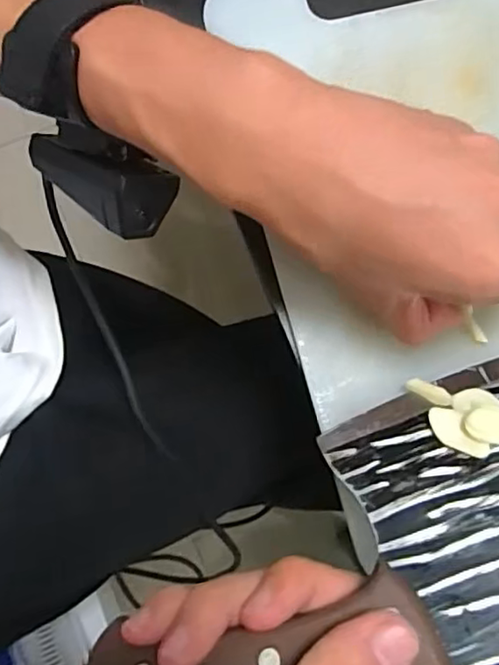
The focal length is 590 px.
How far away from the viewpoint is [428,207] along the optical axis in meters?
0.184

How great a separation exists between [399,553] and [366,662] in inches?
1.68

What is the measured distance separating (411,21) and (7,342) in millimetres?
329

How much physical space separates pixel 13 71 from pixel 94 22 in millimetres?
34

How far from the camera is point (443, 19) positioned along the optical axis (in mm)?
285

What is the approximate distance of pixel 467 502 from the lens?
0.226 meters

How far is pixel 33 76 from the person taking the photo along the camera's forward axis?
0.203m

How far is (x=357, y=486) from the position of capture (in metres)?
0.238

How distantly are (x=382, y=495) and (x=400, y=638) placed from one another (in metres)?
0.051

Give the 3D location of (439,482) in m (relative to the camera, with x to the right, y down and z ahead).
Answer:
(0.072, 0.053, 0.232)

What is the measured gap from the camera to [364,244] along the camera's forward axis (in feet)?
0.637

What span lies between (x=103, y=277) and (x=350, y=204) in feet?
1.224

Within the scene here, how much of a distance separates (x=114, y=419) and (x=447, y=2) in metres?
0.319

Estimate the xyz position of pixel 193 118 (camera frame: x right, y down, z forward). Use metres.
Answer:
(-0.018, -0.072, 0.188)

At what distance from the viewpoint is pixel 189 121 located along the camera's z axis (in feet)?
0.621

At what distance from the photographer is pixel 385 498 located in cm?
23.4

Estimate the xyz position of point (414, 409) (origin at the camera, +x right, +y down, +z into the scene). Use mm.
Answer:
(68, 28, 248)

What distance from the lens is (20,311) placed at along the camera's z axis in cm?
44.5
